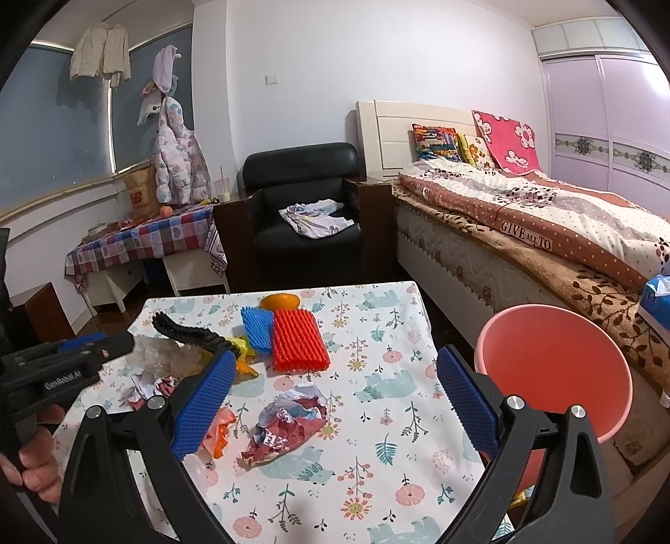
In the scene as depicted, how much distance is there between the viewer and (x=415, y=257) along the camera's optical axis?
116.2 centimetres

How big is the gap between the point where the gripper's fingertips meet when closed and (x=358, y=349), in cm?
19.0

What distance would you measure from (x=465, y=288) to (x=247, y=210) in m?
1.009

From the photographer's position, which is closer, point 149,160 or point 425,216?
point 425,216

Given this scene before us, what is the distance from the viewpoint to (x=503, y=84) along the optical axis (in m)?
1.566

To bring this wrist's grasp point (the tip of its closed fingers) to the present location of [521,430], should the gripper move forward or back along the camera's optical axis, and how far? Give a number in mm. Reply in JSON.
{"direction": "back", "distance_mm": 80}

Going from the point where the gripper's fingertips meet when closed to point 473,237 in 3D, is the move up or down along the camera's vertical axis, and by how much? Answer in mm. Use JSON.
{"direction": "up", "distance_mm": 151}

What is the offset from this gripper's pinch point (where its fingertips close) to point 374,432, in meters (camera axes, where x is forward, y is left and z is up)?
(0.073, -0.034, -0.106)

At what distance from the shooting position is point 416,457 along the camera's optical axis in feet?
0.563

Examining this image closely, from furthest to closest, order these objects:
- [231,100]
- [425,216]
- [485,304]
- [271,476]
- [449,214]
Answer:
1. [231,100]
2. [425,216]
3. [449,214]
4. [485,304]
5. [271,476]

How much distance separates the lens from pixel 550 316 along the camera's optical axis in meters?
0.264

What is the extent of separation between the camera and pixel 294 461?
0.588 ft

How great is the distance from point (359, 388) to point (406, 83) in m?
2.164

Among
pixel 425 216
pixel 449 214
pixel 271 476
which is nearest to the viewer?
pixel 271 476

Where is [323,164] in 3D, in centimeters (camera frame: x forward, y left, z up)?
(161.8, 8.3, 74.6)

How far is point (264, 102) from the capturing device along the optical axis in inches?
60.51

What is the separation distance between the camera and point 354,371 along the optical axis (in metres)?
0.277

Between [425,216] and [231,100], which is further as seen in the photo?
[231,100]

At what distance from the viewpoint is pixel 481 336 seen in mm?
246

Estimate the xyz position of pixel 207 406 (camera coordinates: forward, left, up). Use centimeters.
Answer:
(7.7, 4.7, -4.7)

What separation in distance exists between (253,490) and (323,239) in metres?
1.142

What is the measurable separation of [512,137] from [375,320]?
95.55 inches

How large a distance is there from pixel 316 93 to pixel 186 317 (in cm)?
184.1

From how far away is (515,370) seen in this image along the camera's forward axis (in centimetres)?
30.2

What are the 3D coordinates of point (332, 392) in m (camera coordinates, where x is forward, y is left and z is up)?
(0.253, 0.004, -0.123)

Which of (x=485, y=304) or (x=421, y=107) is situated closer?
(x=485, y=304)

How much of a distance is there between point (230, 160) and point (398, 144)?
1210mm
